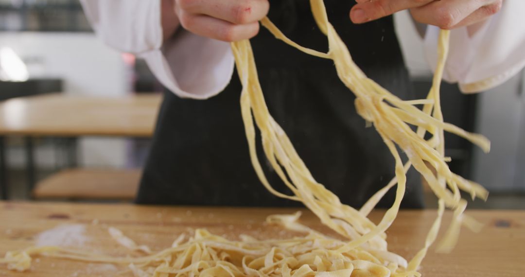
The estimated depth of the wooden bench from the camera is 9.2 ft.
